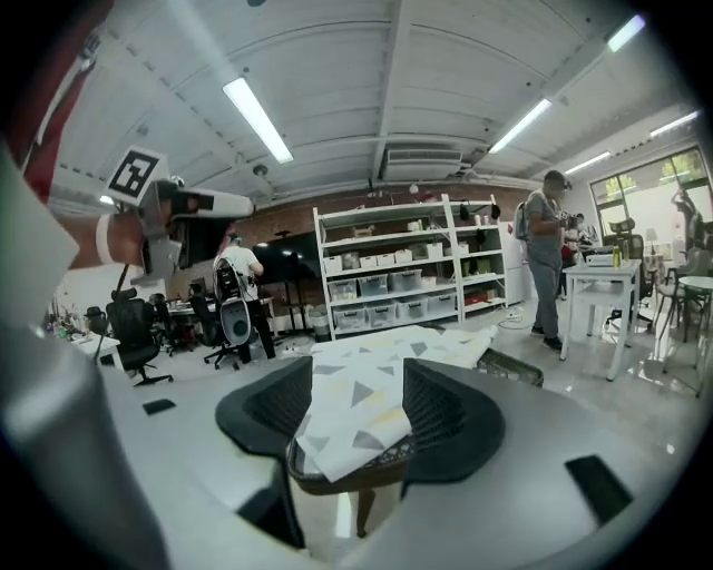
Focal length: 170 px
distance camera the tablecloth located at (379,357)
I need it in centimeters.
about 58 centimeters
Which sits further from the lens, pixel (333,303) or pixel (500,200)?
pixel (500,200)
Can you tell if pixel (437,318) is more than 500 centimeters away from the camera? Yes or no?
no
